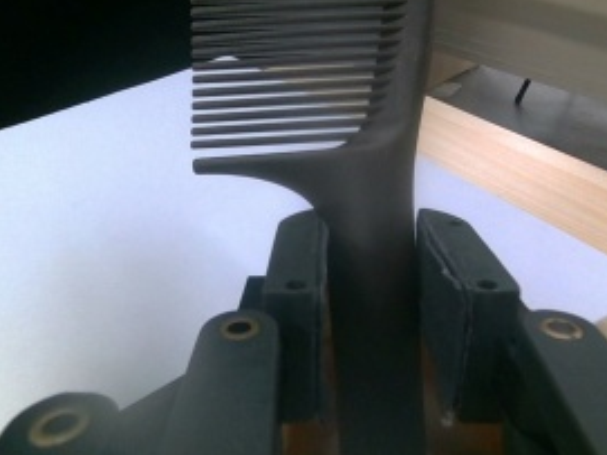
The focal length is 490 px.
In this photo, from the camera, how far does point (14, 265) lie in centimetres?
24.0

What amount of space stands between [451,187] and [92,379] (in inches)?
7.66

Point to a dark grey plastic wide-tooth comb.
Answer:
(346, 119)

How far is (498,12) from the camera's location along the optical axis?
4.451 feet

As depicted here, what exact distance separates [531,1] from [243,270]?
1378mm

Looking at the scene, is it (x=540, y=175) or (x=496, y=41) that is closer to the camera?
(x=540, y=175)

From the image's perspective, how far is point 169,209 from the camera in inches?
10.47

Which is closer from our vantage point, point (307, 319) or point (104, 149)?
point (307, 319)

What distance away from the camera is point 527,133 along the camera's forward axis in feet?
5.335

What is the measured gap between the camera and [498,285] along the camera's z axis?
72 millimetres

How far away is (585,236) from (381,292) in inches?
8.27

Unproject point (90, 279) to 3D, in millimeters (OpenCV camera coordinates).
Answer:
(-98, 24, 229)

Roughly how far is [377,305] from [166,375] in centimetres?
11.9

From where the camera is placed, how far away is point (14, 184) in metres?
0.296

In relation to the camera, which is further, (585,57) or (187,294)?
(585,57)

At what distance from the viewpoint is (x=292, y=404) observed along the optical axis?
0.077 meters

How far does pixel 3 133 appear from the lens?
0.348 meters

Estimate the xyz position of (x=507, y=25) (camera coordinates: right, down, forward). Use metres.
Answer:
(0.585, -0.578, 1.355)
